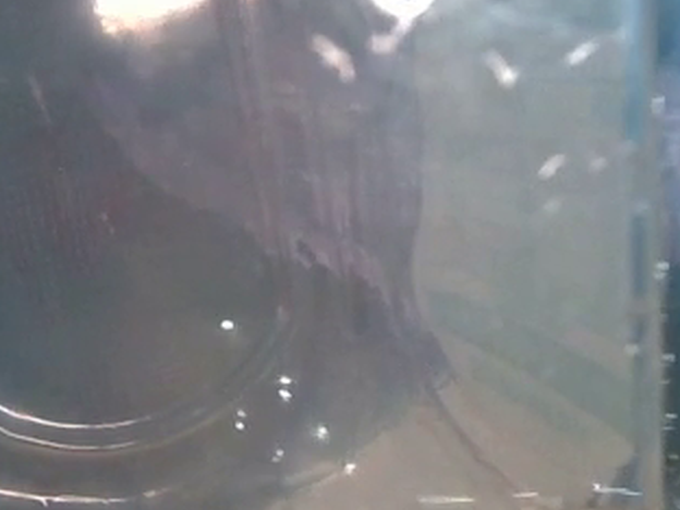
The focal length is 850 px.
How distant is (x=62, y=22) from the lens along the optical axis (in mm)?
189

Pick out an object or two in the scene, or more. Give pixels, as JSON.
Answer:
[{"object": "clear plastic bottle", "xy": [166, 227]}]

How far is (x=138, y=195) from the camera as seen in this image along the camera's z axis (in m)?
0.201

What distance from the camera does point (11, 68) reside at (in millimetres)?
190

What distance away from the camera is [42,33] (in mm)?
189
